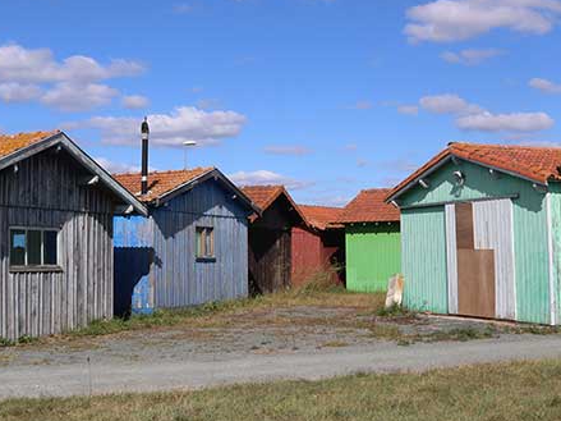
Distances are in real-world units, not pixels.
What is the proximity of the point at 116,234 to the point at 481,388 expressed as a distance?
15474mm

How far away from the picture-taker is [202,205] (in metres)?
27.0

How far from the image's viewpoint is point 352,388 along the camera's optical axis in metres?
10.8

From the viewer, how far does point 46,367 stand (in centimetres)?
1387

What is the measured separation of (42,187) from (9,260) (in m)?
1.76

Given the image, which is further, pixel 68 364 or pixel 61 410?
pixel 68 364

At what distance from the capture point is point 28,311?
59.1ft

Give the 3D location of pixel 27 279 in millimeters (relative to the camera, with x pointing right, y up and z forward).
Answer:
(-5137, -1401, 18094)

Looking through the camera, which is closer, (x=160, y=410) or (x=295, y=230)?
(x=160, y=410)

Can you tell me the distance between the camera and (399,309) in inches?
925

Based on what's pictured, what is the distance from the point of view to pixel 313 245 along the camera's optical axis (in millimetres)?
34931

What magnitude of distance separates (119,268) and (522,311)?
34.6 feet

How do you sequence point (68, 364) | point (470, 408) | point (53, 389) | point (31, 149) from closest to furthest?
point (470, 408), point (53, 389), point (68, 364), point (31, 149)

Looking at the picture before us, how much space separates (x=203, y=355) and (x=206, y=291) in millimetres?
11882

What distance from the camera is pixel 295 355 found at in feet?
49.1

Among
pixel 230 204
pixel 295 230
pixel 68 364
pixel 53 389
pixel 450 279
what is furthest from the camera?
pixel 295 230

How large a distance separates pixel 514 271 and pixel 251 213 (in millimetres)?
11219

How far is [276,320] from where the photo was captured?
73.3ft

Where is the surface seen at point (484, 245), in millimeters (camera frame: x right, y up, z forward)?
(4856, -821, 21529)

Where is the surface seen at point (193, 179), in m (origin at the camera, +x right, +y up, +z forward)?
(-2.52, 0.89, 25.95)

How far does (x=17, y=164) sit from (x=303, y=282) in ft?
56.6

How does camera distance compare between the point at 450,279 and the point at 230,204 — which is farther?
the point at 230,204

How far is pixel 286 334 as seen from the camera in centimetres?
1875
